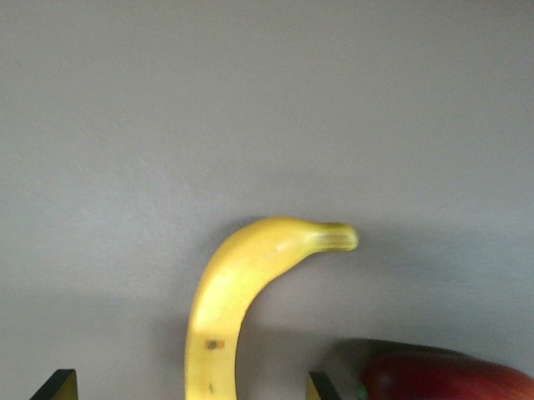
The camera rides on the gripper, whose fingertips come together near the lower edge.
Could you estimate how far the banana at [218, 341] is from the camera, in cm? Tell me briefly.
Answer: It's about 23.7 cm away.
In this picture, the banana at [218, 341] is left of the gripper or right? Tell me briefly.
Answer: My answer: right.
